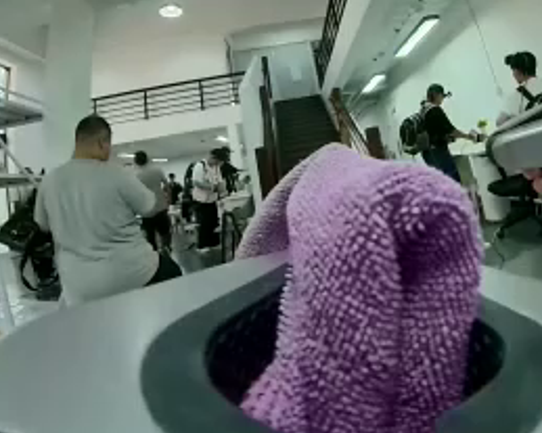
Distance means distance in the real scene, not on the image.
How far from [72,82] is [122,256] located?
115.5 cm

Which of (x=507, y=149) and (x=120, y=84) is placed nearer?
(x=507, y=149)

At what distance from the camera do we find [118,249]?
5.322ft

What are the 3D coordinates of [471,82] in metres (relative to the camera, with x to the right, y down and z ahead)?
(2.297, -1.418, 2.895)

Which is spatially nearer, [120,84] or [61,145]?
[61,145]

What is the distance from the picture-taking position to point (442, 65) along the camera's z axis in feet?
11.200

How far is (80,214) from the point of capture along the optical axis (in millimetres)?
1534

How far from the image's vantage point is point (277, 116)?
6248 mm

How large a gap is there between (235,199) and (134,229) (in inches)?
88.32

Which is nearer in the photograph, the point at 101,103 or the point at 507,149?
the point at 507,149

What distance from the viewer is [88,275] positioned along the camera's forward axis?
1.574 metres

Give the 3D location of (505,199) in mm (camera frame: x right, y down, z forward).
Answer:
(2232, -6, 2600)

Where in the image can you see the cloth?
(371, 312)

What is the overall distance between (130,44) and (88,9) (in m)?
5.968

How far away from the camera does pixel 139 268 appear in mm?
1693

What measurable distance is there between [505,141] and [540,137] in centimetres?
2.6

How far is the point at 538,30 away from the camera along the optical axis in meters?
1.649

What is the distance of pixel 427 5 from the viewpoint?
2714mm
